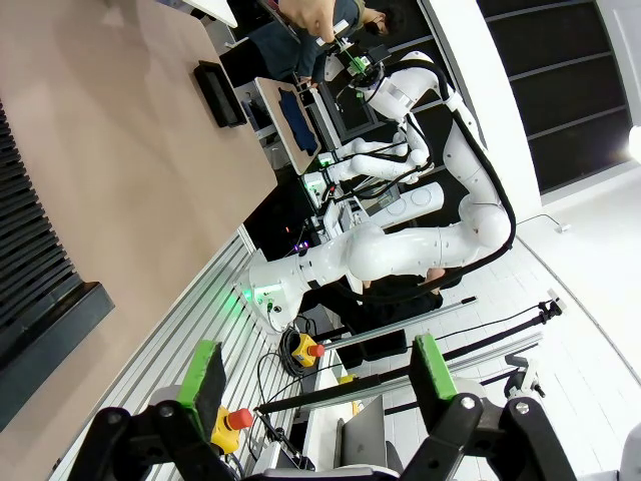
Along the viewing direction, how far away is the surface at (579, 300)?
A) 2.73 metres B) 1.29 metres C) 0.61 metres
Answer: A
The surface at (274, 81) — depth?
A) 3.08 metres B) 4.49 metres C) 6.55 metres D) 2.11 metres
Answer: D
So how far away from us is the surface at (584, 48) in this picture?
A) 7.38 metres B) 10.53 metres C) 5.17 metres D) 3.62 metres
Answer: D
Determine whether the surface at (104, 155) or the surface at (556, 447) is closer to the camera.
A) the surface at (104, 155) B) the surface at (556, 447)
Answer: B
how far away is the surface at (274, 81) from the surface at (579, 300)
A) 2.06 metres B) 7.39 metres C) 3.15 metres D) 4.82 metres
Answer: C
